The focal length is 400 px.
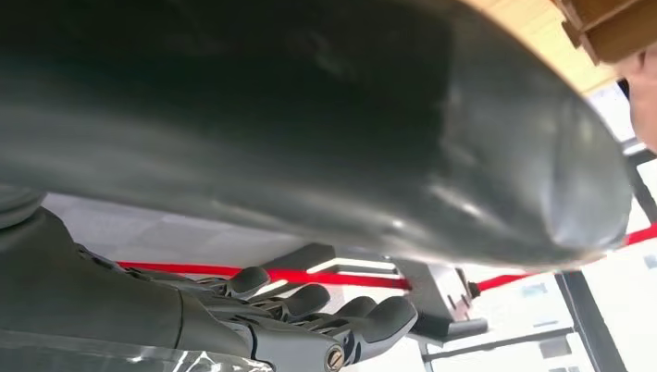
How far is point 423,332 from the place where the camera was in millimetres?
1103

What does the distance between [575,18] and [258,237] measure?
2906 mm

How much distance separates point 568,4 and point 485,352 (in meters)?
3.567

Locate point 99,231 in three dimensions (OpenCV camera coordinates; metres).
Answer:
(-1.435, 0.287, 2.410)

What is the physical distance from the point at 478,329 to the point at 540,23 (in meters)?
1.017

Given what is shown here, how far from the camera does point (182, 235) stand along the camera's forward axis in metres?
2.708

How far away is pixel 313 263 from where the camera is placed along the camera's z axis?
3313mm

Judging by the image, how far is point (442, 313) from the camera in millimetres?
1166

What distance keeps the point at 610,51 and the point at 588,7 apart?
0.033 metres

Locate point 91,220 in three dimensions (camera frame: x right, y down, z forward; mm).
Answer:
(-1400, 204, 2270)

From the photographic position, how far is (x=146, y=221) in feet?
7.942

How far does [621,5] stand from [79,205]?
2.413 meters

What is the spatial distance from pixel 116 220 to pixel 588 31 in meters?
2.541

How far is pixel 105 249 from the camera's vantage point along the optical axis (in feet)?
8.633

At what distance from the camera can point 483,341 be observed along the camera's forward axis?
3289 millimetres

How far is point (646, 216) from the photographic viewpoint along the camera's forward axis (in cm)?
288.3

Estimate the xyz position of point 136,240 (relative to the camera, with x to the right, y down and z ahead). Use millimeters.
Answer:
(-1304, 368, 2628)

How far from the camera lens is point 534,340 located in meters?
3.111
